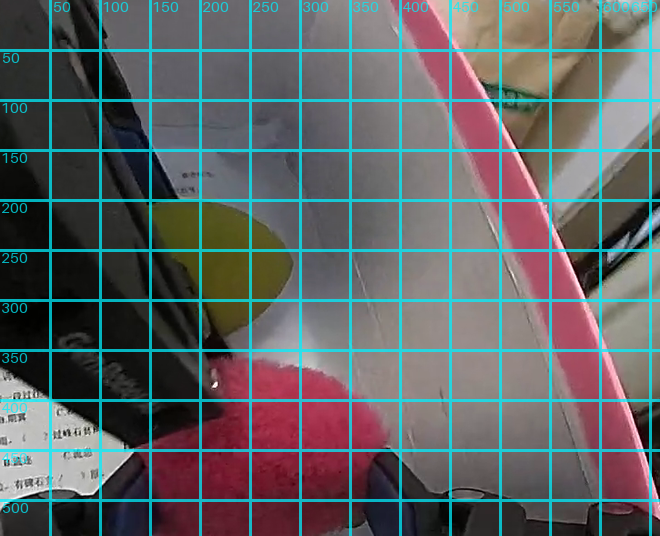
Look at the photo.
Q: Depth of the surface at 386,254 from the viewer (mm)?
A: 184
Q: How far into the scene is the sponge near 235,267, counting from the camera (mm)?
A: 176
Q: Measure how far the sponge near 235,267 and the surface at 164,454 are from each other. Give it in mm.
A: 61
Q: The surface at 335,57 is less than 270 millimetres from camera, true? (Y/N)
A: Y.
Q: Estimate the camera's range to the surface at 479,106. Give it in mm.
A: 150
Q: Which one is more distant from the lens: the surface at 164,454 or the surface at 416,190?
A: surface at 416,190
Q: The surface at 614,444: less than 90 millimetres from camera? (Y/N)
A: N.
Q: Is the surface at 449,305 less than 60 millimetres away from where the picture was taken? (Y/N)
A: N.
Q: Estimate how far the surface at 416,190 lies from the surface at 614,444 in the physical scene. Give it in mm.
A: 80
